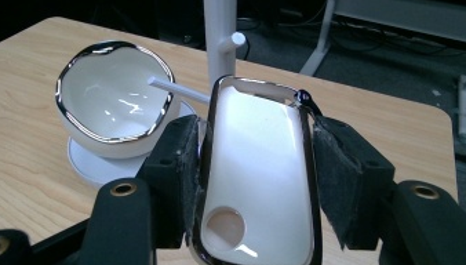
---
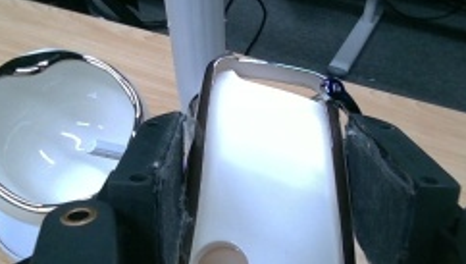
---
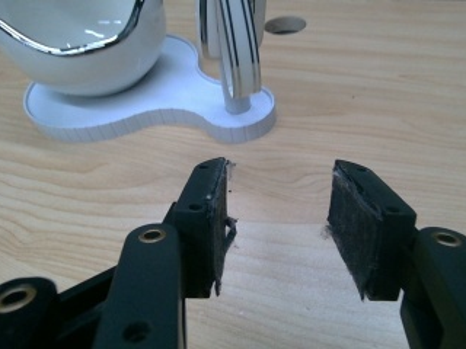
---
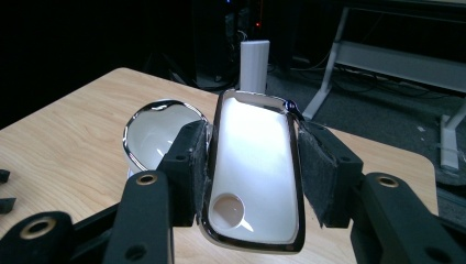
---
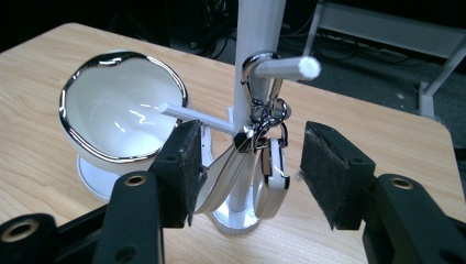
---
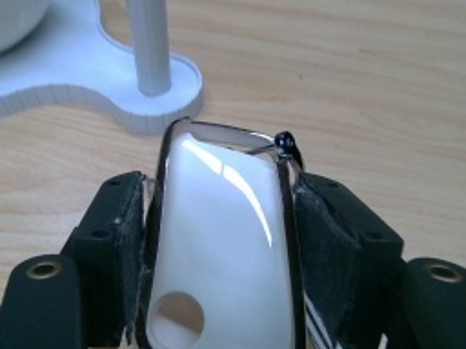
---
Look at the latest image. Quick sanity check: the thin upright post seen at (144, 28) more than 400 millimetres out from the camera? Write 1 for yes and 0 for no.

0

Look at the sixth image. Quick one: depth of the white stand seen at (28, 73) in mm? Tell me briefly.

Its depth is about 241 millimetres.

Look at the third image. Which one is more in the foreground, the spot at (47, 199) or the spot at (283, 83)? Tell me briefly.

I'd say the spot at (47, 199).

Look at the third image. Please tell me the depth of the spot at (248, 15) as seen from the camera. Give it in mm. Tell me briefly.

Its depth is about 167 millimetres.

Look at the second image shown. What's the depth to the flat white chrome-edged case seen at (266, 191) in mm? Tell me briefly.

Its depth is about 91 millimetres.

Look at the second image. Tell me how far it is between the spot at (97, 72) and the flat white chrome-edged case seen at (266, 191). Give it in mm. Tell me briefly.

Estimated: 259 millimetres.

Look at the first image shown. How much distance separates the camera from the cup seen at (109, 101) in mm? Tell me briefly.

It's 374 millimetres away.

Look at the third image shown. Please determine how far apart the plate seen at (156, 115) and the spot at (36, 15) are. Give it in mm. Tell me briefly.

Approximately 134 millimetres.

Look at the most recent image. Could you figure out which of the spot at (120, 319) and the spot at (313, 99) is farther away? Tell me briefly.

That would be the spot at (313, 99).

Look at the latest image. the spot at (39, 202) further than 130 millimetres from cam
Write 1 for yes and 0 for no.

1

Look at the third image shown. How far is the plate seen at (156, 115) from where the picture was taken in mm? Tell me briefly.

Approximately 269 millimetres.

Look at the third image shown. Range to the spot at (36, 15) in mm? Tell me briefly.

Somewhere near 277 millimetres.

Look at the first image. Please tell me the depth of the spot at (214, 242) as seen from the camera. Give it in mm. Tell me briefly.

About 86 millimetres from the camera.

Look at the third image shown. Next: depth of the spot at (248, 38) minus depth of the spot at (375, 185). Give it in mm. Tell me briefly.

The spot at (248, 38) sits 87 millimetres further back.

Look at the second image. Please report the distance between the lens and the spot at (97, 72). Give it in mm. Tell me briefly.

Looks like 318 millimetres.

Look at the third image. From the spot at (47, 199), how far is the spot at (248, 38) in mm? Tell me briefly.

Just about 179 millimetres.

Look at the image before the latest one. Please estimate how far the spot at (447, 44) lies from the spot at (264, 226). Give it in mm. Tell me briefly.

Estimated: 1587 millimetres.

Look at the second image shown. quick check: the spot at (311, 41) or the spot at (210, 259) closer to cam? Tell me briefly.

The spot at (210, 259) is nearer.

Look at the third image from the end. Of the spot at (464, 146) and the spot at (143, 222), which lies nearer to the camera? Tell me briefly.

It looks like the spot at (143, 222) is nearer.

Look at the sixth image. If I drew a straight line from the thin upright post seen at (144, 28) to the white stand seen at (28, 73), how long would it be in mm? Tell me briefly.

Close to 94 millimetres.

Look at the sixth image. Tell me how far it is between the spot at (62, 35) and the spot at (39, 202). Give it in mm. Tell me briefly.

My estimate is 132 millimetres.

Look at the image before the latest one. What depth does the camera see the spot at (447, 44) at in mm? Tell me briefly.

It's roughly 1252 millimetres from the lens.

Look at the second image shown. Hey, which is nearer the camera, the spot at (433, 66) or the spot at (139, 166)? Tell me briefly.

It's the spot at (139, 166).

